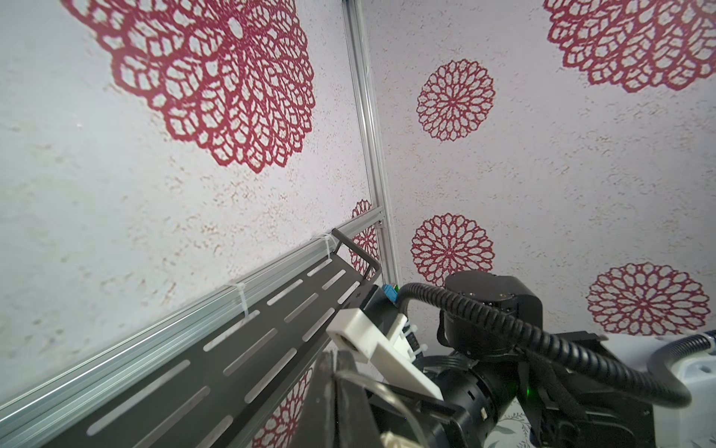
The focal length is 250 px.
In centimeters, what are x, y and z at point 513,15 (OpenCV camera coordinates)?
(37.2, -41.5, 53.5)

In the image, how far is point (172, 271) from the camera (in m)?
0.258

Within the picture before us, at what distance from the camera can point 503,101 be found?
576mm

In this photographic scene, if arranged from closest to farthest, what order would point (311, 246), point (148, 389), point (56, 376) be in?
point (56, 376) < point (148, 389) < point (311, 246)

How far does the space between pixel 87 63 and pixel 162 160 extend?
87mm

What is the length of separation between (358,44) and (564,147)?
528 millimetres

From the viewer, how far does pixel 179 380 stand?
8.85 inches

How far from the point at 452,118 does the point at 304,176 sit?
1.380ft

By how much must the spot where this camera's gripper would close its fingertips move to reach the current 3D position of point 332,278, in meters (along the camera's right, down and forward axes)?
(-0.015, 0.038, 0.326)

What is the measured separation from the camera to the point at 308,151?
0.471 meters

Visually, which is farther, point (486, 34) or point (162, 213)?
point (486, 34)

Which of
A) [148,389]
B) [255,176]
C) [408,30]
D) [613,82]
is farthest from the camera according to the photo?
[408,30]

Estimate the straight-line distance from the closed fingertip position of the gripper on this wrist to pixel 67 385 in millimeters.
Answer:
216

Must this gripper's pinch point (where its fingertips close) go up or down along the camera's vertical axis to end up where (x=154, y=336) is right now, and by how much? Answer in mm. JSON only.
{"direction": "down", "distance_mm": 46}

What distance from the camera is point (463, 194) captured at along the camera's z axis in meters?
0.653

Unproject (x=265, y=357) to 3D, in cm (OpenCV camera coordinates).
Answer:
(-8.2, 13.8, 27.3)

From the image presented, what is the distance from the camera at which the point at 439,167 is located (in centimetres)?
66.4

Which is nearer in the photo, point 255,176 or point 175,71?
point 175,71

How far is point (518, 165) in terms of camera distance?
587 mm

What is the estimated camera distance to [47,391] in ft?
0.550

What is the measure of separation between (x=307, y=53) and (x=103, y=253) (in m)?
0.452

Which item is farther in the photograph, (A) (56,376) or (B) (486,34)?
(B) (486,34)

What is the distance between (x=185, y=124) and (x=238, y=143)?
6.9 cm

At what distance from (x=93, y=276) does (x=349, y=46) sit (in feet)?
2.181

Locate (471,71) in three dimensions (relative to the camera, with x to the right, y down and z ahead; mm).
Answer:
(310, -332, 589)

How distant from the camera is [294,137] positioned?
43.9 cm

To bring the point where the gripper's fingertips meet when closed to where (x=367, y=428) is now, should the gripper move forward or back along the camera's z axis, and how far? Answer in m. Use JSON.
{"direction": "back", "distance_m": 0.040}
